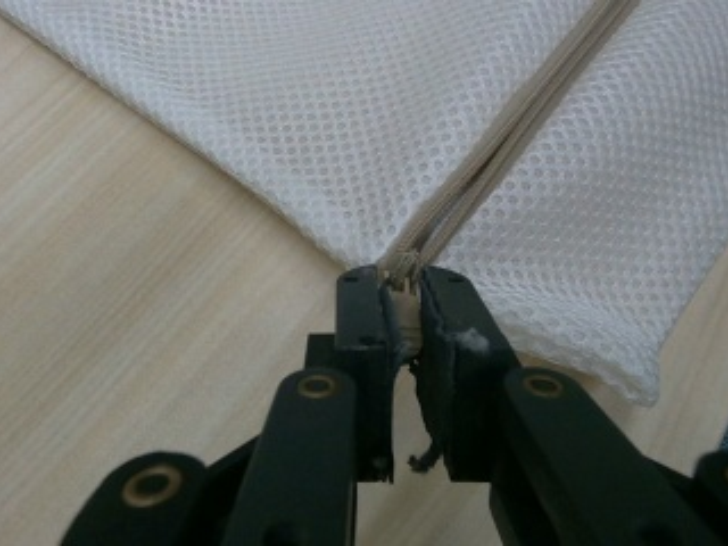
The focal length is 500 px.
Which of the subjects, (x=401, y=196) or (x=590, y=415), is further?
(x=401, y=196)

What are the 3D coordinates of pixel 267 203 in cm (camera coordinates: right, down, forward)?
(-3.1, -2.2, 16.0)

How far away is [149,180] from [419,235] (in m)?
0.095

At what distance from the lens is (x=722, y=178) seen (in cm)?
16.4

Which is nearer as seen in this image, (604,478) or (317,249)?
(604,478)

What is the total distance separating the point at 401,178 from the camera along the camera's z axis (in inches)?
6.05

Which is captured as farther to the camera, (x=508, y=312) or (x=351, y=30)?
(x=351, y=30)

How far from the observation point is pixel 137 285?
0.155 metres

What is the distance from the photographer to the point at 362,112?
0.548 feet

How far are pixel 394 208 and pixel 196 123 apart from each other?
0.076 meters

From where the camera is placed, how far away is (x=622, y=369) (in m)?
0.121

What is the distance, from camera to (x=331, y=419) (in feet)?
0.209

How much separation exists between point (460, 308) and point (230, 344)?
0.287 ft

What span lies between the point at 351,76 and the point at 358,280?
102 mm

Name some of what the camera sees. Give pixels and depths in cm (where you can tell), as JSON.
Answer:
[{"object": "mesh", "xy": [333, 103]}, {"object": "zipper tape", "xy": [515, 137], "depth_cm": 15.7}]

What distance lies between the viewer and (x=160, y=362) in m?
0.148

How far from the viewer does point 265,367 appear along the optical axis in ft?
0.486

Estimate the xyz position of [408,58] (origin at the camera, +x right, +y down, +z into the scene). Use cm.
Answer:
(1.6, -7.8, 17.9)
